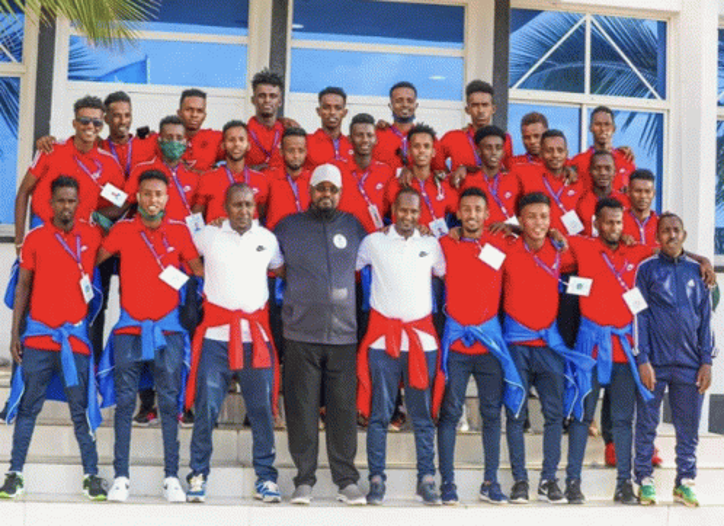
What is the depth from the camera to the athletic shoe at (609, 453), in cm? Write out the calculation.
Edges: (610, 441), (610, 467)
Physical size across the line of sight ≈ 16.9 cm
Size in the image = 467 − 441 = 26 px
Focal length ≈ 1270 px
Depth = focal length × physical size ÷ size in the image = 1270 × 16.9 ÷ 26 = 825.5 cm
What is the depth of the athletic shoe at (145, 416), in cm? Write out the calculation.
Edges: (133, 420), (157, 414)
Physical size across the line of sight ≈ 16.1 cm
Size in the image = √((157 − 133)² + (420 − 414)²) = 25 px
Depth = focal length × physical size ÷ size in the image = 1270 × 16.1 ÷ 25 = 817.9 cm
